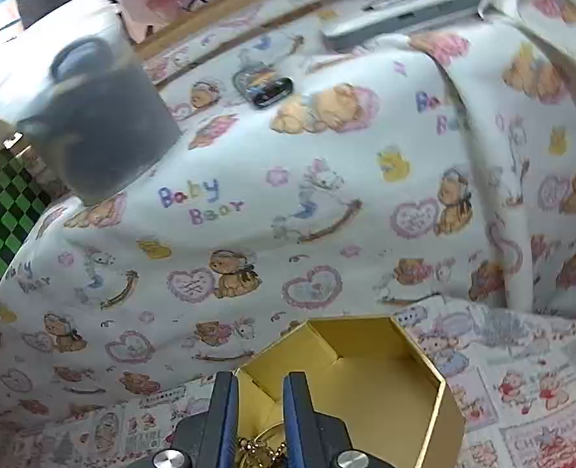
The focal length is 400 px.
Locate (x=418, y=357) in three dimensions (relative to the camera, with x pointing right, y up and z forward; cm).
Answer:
(5.9, -5.4, 16.4)

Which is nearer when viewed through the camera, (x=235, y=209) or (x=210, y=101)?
(x=235, y=209)

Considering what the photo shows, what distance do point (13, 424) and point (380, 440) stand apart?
14.27 inches

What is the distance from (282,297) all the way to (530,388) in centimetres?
15.6

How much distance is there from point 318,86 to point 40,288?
20.2cm

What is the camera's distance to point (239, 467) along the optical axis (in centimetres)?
19.0

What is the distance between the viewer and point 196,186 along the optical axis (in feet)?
0.61

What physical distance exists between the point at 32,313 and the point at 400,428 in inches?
9.41

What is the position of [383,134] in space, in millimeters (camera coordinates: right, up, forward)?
(45, 47, 181)

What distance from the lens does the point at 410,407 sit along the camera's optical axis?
0.572 feet

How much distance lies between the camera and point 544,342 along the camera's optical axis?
195mm

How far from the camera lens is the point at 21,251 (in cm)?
22.5

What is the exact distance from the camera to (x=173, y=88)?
0.27 m

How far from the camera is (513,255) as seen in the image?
0.652 feet

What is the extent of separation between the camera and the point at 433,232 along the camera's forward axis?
0.21 metres

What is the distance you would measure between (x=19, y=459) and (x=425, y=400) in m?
0.36

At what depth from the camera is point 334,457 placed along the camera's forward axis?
0.248ft

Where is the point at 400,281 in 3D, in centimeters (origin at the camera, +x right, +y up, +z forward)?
(6.9, -2.8, 23.6)

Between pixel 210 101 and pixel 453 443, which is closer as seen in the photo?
pixel 453 443

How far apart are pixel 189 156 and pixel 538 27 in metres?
0.19

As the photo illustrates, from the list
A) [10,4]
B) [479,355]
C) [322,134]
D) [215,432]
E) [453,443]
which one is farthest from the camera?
[10,4]

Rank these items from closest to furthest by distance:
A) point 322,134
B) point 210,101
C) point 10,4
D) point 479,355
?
1. point 322,134
2. point 479,355
3. point 210,101
4. point 10,4

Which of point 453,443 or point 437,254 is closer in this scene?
point 453,443
